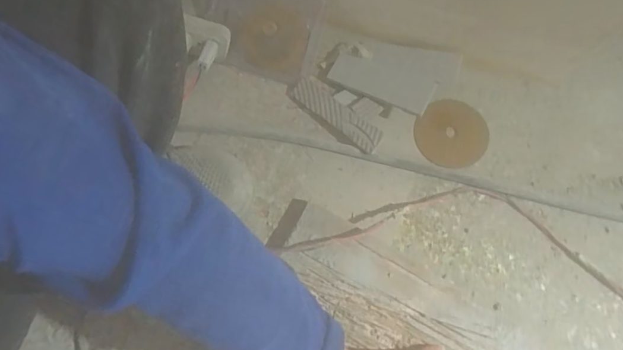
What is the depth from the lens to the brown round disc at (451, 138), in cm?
60.4
